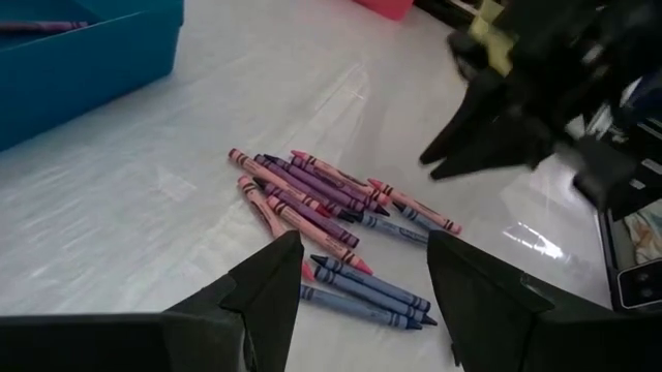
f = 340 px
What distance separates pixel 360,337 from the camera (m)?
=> 0.21 metres, roughly.
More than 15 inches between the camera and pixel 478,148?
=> no
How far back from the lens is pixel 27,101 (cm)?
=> Its depth is about 19 centimetres.
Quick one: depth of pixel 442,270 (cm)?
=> About 9 centimetres from the camera.
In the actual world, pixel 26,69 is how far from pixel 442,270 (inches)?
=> My estimate is 9 inches.
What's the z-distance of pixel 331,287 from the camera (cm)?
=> It's 22 centimetres away.
